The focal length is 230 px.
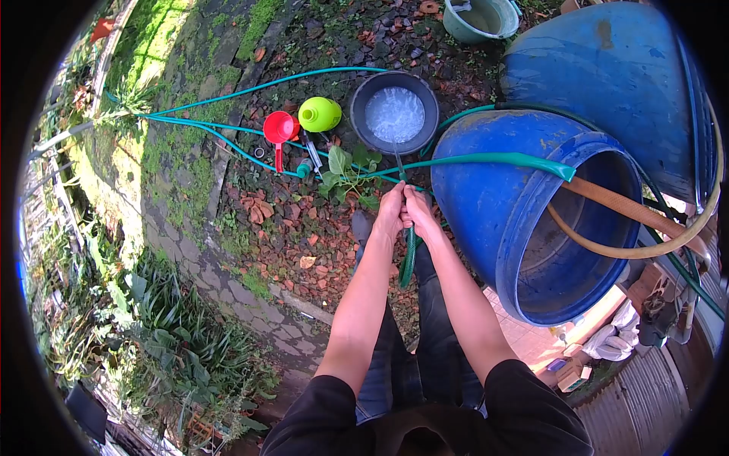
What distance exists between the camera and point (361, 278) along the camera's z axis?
1.387 ft

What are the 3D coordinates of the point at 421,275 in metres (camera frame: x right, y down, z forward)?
(0.154, 0.148, 0.814)

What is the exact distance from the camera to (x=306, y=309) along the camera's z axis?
4.789 ft

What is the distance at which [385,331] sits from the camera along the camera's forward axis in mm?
587

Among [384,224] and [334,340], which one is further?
[384,224]

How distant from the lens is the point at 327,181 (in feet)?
2.77

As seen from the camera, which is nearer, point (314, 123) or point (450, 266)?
point (450, 266)

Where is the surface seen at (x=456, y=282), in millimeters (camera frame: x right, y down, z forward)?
(142, 89, 403)

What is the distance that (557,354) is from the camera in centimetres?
143.5

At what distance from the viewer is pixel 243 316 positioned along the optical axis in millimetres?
1568

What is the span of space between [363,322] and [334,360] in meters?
0.09

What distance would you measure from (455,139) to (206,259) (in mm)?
1699

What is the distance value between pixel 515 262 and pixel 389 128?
70.8cm

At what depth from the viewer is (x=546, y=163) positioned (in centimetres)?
28.2

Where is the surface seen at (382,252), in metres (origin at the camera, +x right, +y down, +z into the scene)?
(0.008, 0.037, 0.456)

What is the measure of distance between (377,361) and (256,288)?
1244 mm

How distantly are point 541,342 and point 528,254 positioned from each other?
126.2 cm

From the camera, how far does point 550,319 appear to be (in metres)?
0.40

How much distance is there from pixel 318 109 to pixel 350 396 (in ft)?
2.64

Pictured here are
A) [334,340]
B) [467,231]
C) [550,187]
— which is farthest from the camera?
[467,231]

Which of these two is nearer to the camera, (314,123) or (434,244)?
(434,244)

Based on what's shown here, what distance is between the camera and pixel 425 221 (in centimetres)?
46.2

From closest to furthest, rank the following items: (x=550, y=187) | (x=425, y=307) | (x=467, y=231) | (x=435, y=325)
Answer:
(x=550, y=187) < (x=467, y=231) < (x=435, y=325) < (x=425, y=307)
